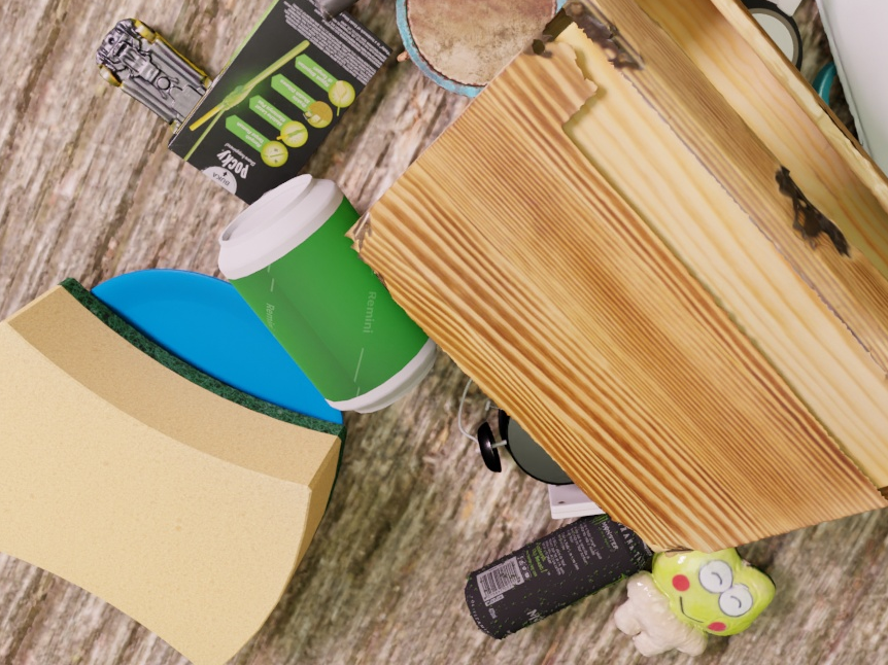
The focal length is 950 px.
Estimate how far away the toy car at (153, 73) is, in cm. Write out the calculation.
Edges: (104, 38), (198, 103)
Actual span: about 8.1 cm
Span in pixels = sqrt((198 - 104)^2 + (103 - 38)^2) = 114 px
Distance from the camera = focal length * actual span / span in pixels = 950 * 8.1 / 114 = 67.5 cm
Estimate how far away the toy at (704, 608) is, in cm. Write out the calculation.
Edges: (623, 602), (771, 602)
Actual span: about 10.9 cm
Span in pixels = 771 - 623 = 148 px
Distance from the camera = focal length * actual span / span in pixels = 950 * 10.9 / 148 = 70.0 cm
